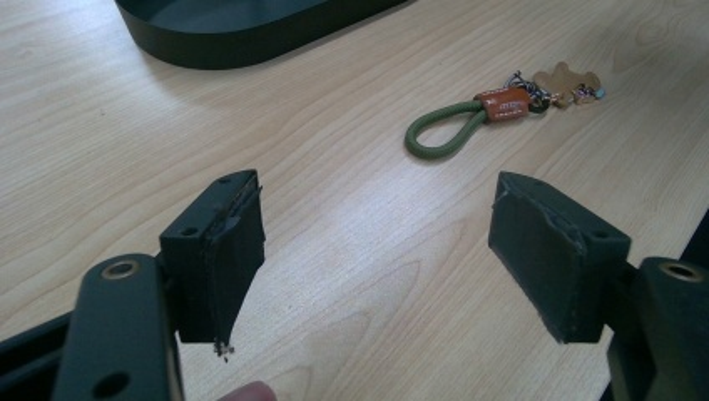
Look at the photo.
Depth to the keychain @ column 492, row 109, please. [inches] roughly 9.7 in
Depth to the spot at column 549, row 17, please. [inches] roughly 13.3 in
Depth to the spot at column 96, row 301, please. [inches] roughly 2.5 in
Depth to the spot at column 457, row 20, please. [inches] roughly 12.7 in
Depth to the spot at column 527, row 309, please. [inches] roughly 7.3 in
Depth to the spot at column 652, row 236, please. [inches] roughly 8.4 in
